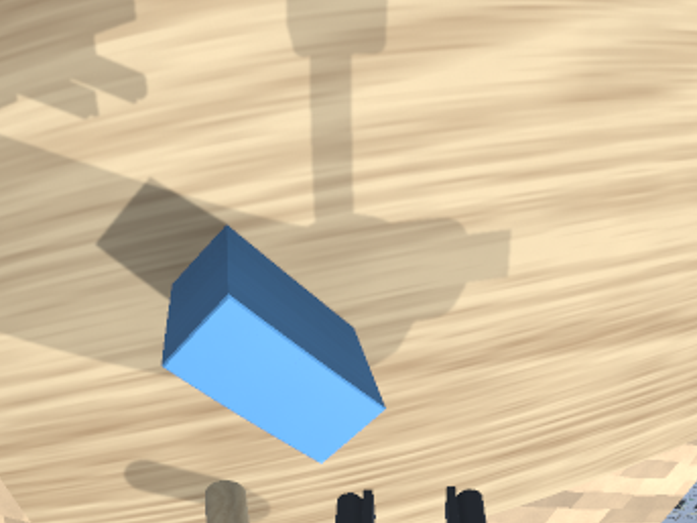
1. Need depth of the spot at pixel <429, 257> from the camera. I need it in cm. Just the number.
26.6
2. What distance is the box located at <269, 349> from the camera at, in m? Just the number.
0.197
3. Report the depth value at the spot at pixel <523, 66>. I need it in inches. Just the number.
9.2
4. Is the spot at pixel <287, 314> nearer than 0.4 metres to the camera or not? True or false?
true
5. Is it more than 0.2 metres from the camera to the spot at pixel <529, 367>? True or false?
true
